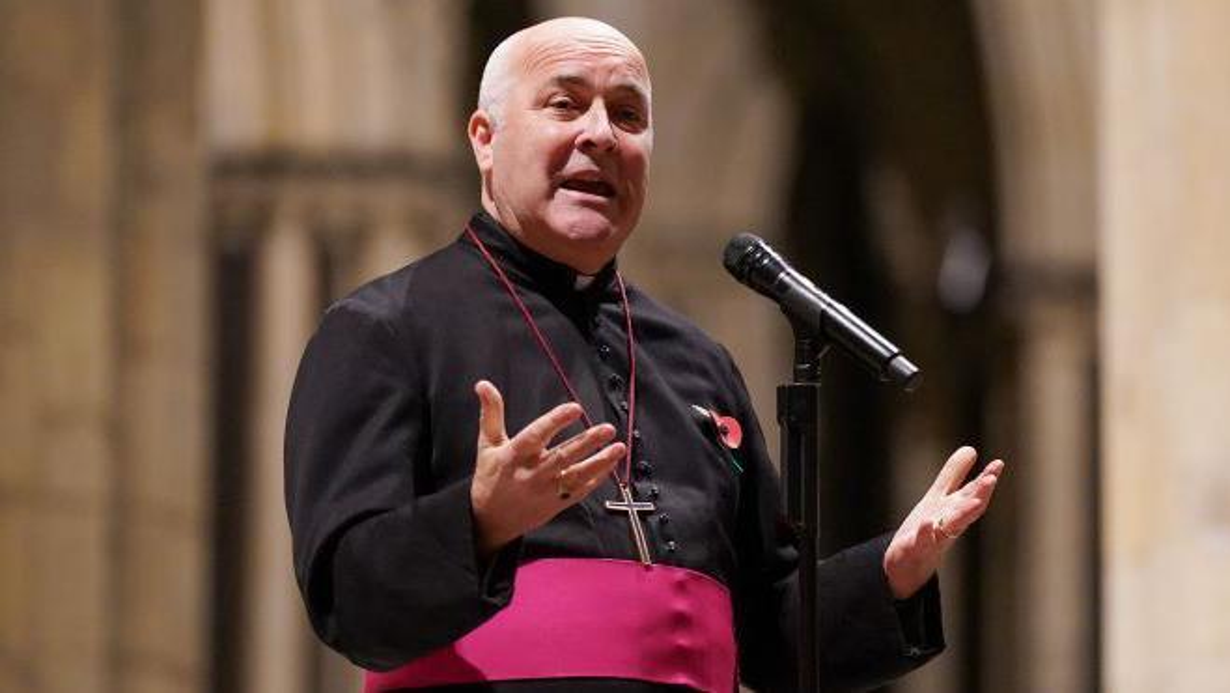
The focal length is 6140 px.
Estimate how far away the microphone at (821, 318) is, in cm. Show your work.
Edges: (728, 240), (910, 386)
True size parallel to the image plane ≈ 26.0 cm
Apparent size = √((910 - 728)² + (386 - 240)²) = 233 px
Distance = focal length × true size / apparent size = 6140 × 26.0 / 233 = 685.2 cm
